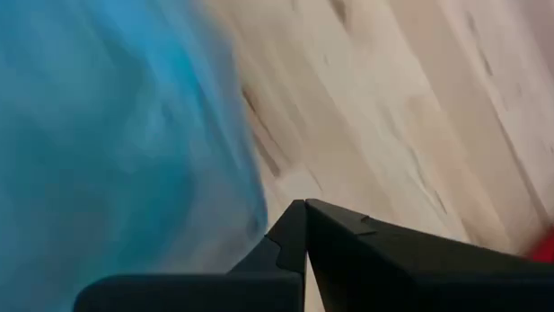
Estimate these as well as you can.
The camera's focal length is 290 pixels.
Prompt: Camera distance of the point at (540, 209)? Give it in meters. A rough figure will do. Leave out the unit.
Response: 0.29

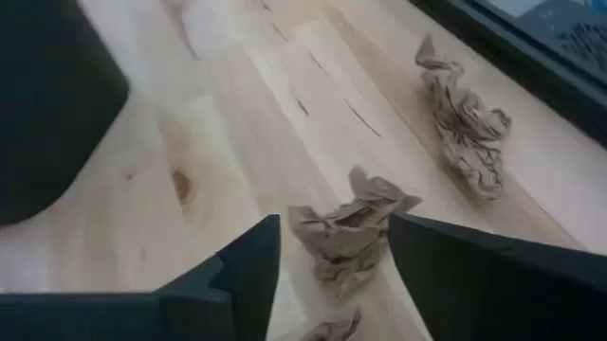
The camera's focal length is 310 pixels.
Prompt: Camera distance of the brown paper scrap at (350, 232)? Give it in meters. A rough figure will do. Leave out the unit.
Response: 0.14

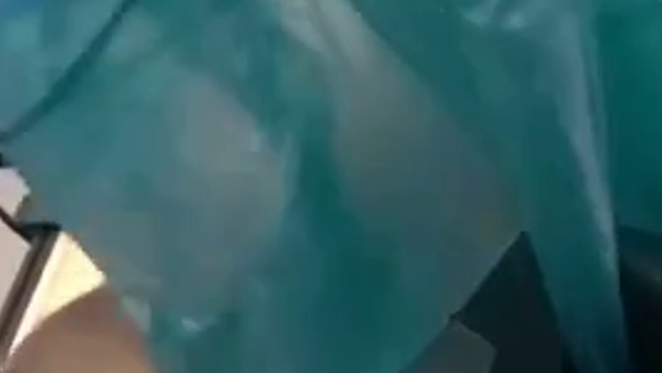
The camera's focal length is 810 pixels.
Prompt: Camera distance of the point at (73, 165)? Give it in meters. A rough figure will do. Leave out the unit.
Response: 0.14

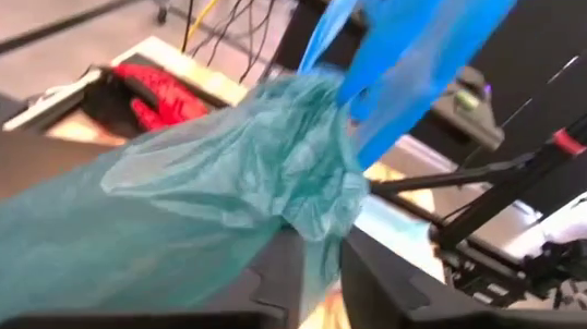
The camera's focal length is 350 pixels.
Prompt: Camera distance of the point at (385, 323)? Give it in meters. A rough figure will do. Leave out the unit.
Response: 0.07

